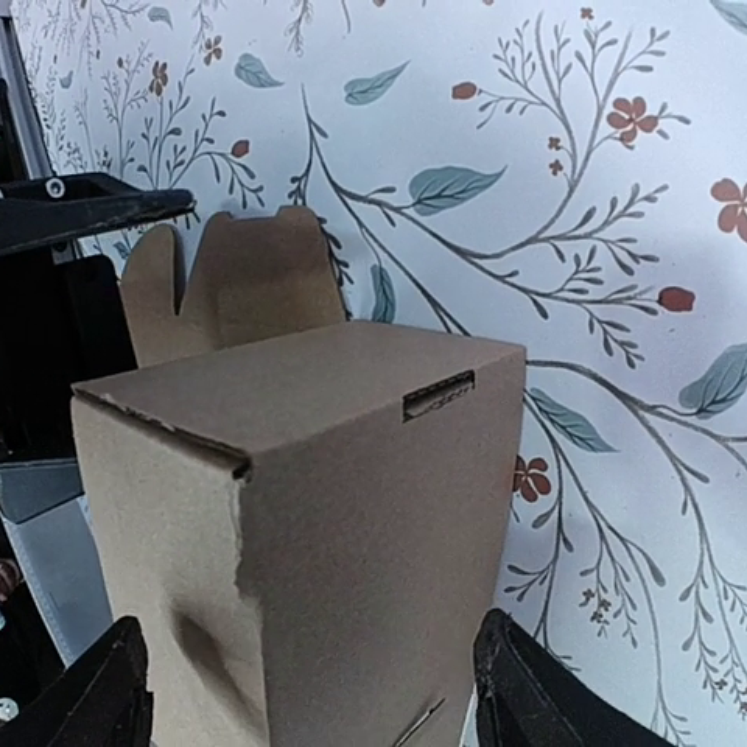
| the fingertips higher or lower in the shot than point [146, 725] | higher |
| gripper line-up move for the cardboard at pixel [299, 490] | left: 0.2 centimetres, up: 3.9 centimetres |
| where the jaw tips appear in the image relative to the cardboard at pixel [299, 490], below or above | below |
